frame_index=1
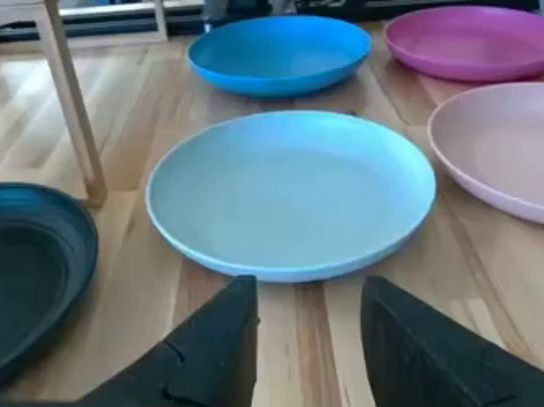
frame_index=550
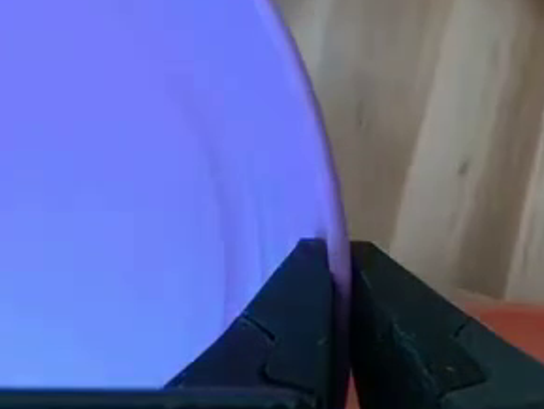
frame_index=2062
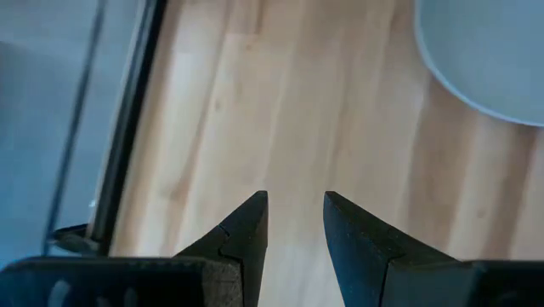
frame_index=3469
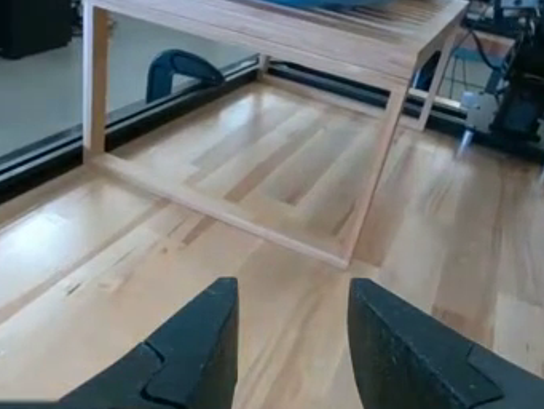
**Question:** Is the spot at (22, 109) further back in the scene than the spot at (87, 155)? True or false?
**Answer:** true

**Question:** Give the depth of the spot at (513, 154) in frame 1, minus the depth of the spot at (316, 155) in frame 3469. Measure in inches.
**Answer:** -6.5 inches

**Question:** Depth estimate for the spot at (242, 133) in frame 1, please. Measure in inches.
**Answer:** 17.3 inches

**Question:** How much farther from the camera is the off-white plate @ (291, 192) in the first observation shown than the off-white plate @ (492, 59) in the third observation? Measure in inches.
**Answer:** 6.2 inches

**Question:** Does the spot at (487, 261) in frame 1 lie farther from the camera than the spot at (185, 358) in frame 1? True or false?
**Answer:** true

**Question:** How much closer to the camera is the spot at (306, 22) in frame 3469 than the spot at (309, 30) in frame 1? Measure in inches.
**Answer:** 11.0 inches

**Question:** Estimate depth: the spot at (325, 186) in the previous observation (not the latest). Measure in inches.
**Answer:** 10.8 inches

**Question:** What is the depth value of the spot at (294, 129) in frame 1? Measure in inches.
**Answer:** 17.5 inches

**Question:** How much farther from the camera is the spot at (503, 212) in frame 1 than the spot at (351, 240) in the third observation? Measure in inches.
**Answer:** 11.1 inches

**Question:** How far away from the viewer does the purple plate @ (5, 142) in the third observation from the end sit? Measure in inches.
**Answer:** 5.9 inches

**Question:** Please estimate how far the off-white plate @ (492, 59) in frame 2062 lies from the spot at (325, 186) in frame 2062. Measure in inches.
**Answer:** 7.2 inches

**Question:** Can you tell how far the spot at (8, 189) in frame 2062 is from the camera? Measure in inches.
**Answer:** 67.5 inches

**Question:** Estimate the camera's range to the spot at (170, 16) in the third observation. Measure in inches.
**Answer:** 13.8 inches

